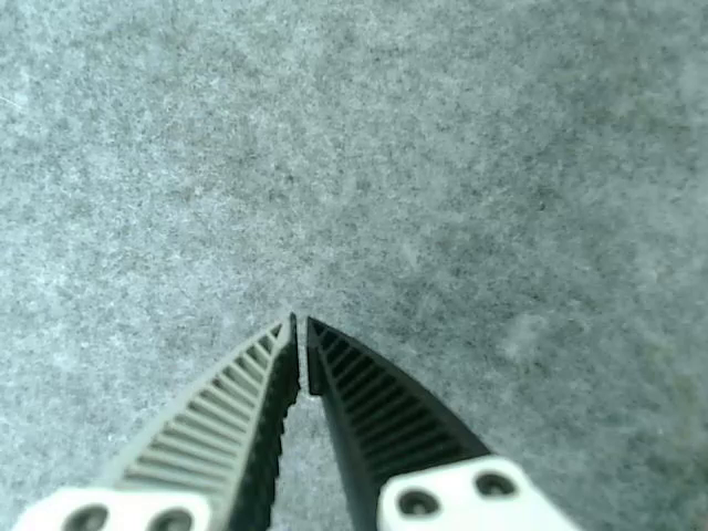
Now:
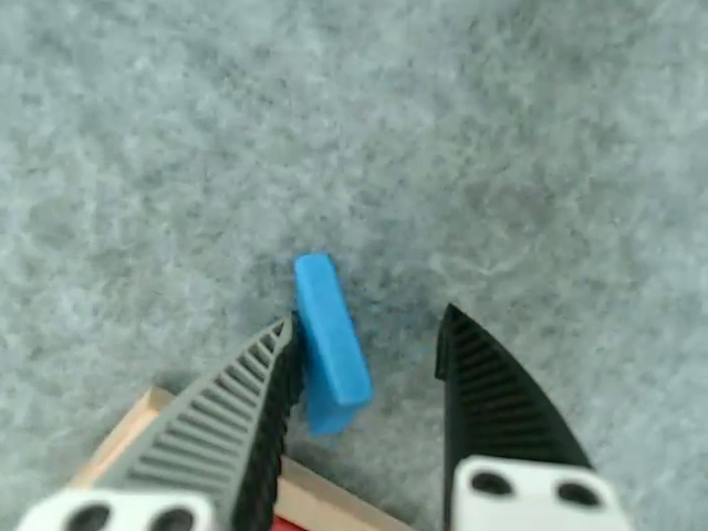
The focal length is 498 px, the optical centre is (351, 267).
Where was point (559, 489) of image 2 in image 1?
on the gripper
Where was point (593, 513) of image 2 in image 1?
on the gripper
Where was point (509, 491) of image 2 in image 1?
on the gripper
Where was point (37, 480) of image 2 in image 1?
out of view
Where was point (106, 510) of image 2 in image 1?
on the gripper
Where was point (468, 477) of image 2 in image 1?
on the gripper
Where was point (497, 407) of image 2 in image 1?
on the gripper
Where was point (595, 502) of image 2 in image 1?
on the gripper
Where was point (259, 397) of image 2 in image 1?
on the gripper
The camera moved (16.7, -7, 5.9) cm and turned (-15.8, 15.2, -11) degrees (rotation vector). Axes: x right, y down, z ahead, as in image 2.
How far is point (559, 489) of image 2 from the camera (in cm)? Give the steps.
In image 1: it moves with the camera, so can't triangulate
Depth by eye ≈ 7.4 cm
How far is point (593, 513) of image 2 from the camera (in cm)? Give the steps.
In image 1: it moves with the camera, so can't triangulate
Depth by eye ≈ 6.8 cm
